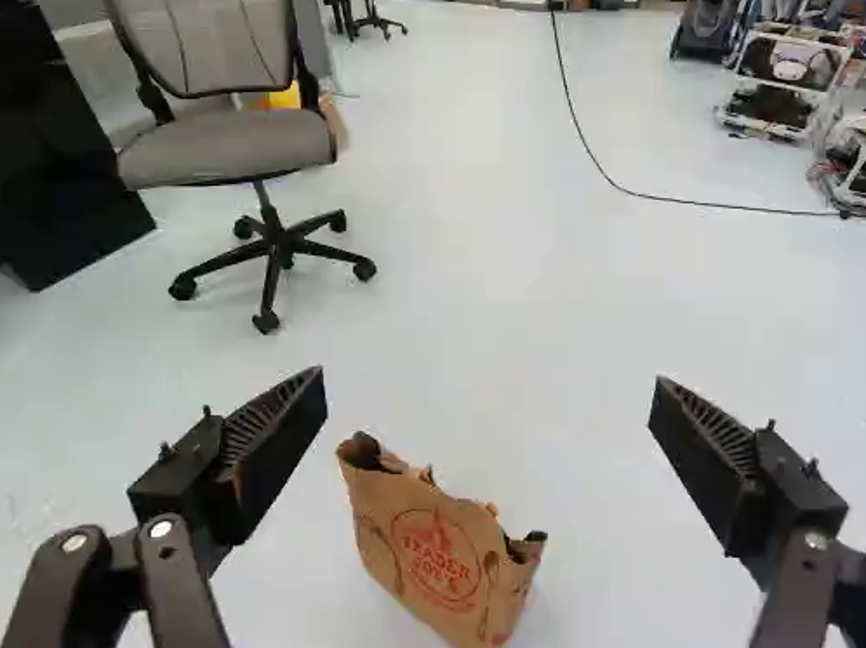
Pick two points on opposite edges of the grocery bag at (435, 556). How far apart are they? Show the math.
True span ≈ 32.1 cm
Opposite edges: (352, 508), (522, 606)
Span in pixels = sqrt((522 - 352)^2 + (606 - 508)^2) = 196 px
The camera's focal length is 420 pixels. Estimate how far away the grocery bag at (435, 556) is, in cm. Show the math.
Depth = focal length * true span / span in pixels = 420 * 32.1 / 196 = 68.8 cm
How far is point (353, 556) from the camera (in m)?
0.882
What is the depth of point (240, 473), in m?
0.121
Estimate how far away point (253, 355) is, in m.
1.270
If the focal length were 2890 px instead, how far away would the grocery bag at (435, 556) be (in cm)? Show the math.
Depth = focal length * true span / span in pixels = 2890 * 32.1 / 196 = 473.3 cm
